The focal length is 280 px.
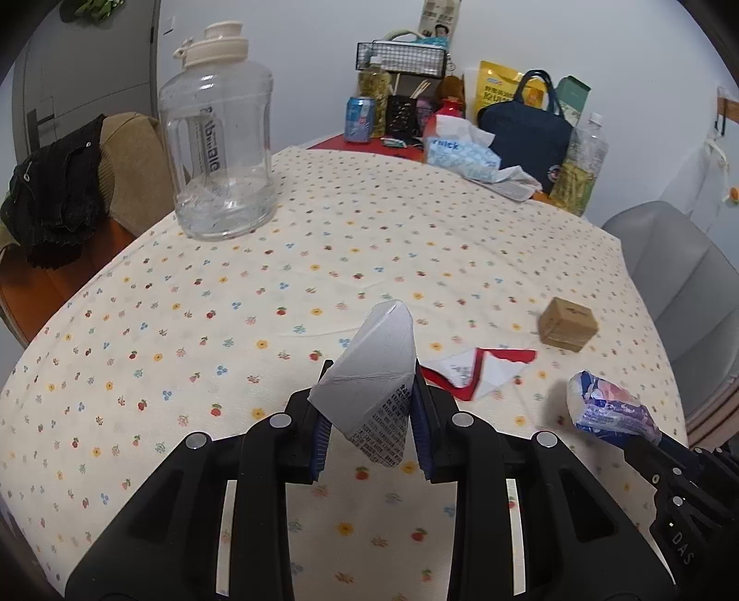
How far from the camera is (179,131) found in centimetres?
18.2

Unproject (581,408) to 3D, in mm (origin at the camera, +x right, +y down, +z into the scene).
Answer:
(132, 70, 129)

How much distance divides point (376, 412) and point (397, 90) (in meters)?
0.834

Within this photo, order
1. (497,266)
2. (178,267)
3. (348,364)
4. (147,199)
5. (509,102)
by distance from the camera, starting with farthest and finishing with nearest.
(509,102) > (147,199) > (497,266) > (178,267) > (348,364)

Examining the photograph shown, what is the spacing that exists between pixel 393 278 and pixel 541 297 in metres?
0.151

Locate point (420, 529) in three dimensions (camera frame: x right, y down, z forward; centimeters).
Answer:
(2.6, 11.6, 10.4)

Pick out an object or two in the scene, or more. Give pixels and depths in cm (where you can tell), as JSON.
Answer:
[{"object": "flowered tablecloth", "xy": [277, 278], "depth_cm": 22.7}, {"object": "can", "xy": [360, 118], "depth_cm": 54.7}, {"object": "large clear water jug", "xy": [217, 153]}]

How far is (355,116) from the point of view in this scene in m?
0.543

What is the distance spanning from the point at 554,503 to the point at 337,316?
17.8 cm

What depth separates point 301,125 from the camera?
90.7 centimetres

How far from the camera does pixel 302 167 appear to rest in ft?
1.415

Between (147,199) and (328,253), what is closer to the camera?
(328,253)

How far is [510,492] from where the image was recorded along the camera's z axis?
0.363 feet

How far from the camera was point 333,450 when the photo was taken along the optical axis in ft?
0.438

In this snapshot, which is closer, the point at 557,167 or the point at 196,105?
the point at 196,105

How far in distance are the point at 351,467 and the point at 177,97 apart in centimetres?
30.4

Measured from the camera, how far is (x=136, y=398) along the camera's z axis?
0.423ft

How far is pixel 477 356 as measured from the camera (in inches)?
7.13
